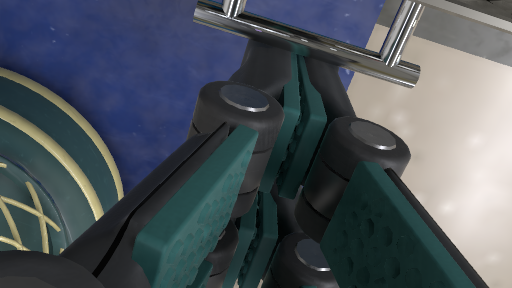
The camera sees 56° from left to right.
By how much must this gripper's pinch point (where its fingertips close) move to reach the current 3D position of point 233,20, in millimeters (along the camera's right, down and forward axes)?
(-8, -29, -17)

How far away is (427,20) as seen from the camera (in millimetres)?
852

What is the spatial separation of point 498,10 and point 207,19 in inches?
2.60

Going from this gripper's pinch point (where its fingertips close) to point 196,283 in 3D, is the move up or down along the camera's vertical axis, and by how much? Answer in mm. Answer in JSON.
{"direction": "down", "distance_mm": 24}

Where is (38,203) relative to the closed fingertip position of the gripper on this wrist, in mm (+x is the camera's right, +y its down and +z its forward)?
(-346, 93, 633)

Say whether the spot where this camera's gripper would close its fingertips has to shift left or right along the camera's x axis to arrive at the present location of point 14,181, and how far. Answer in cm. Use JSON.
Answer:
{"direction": "left", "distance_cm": 38.4}

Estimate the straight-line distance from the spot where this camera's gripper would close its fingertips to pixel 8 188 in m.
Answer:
0.770

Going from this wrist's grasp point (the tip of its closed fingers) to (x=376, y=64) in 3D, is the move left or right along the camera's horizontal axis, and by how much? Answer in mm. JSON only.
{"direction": "right", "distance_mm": 26}

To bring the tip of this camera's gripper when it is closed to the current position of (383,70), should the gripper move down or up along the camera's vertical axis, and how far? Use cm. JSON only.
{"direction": "up", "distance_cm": 1.9}

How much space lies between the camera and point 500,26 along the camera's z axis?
10.2cm

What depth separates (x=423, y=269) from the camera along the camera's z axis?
6.4cm

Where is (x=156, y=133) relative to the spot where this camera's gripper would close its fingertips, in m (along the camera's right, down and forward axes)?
(-0.203, -0.022, 0.845)

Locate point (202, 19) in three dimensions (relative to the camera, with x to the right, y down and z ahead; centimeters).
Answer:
(-1.2, -2.9, 11.3)

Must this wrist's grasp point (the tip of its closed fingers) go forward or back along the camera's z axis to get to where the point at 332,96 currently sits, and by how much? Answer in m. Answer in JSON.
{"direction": "back", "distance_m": 0.028}

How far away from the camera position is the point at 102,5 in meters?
0.855

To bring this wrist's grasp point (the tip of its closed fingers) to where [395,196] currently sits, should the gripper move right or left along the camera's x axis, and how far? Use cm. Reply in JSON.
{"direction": "right", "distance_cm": 1.8}

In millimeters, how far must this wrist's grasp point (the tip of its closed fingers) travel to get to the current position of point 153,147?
887

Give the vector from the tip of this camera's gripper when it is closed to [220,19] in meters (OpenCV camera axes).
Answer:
(-0.011, -0.030, -0.017)
